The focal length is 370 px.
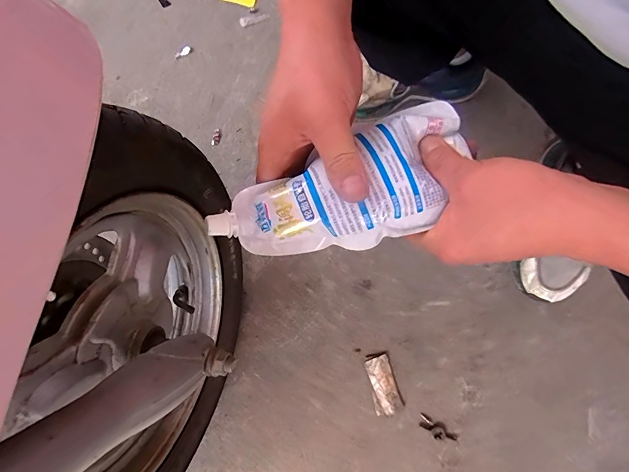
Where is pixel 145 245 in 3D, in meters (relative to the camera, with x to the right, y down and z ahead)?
(-0.149, 0.008, 0.325)

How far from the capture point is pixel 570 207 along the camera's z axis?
0.20 meters

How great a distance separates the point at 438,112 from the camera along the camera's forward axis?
269 mm

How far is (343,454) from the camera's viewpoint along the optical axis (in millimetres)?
464

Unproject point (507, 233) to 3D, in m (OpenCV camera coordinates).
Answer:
(0.114, -0.002, 0.218)

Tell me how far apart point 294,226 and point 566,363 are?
1.554 ft

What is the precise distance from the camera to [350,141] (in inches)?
8.86

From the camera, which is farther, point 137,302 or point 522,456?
point 522,456

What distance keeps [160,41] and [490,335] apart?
68.7 cm

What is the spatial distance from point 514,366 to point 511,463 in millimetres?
118

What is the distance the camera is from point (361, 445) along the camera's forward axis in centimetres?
46.7

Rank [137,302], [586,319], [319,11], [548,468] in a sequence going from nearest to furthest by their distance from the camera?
1. [319,11]
2. [137,302]
3. [548,468]
4. [586,319]

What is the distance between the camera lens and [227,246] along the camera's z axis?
17.11 inches

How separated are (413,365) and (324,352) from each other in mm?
121

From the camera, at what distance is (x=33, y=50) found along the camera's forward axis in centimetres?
18.2

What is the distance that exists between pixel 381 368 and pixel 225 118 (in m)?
0.44

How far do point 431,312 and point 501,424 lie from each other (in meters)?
0.16

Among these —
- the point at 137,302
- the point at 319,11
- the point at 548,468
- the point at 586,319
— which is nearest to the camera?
the point at 319,11

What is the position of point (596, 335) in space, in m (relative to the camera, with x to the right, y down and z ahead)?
(0.390, 0.138, 0.508)

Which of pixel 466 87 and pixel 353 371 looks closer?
pixel 353 371

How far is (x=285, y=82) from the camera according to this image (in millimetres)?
233

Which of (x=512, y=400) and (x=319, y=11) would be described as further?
(x=512, y=400)

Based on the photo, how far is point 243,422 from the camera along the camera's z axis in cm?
47.0
